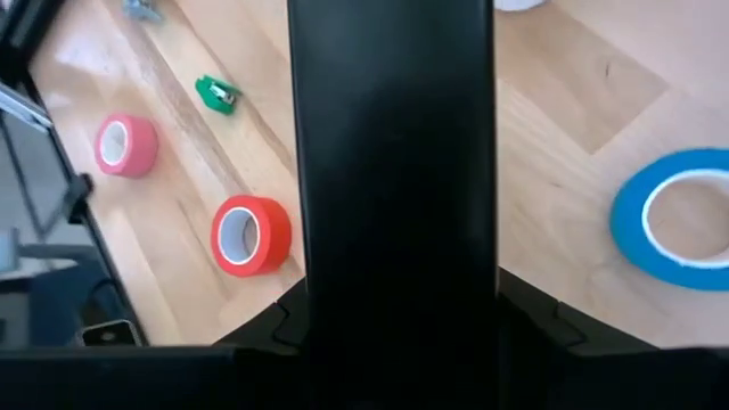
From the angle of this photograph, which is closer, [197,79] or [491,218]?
[491,218]

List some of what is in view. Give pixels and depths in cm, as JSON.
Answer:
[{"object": "blue tape roll", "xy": [677, 216], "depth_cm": 17.9}]

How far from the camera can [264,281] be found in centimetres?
29.0

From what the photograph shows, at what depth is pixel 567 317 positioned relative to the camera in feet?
0.220

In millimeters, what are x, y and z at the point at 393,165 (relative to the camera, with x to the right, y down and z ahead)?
(5, -7, 62)

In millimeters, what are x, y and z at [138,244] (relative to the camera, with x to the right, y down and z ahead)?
(-226, 37, 366)

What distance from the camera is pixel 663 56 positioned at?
186 millimetres

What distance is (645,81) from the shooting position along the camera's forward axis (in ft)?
0.620

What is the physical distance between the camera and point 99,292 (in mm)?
375

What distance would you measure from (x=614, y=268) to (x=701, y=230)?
0.040 metres

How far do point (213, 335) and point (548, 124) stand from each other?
298mm

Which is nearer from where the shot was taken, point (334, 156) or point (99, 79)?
point (334, 156)

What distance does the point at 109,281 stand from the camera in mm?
380

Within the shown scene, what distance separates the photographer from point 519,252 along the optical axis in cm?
21.0

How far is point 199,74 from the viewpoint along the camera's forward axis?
0.344 m

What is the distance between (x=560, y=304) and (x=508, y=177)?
0.154 meters

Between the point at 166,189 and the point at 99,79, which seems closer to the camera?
the point at 166,189

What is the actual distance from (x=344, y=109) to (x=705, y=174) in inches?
7.02
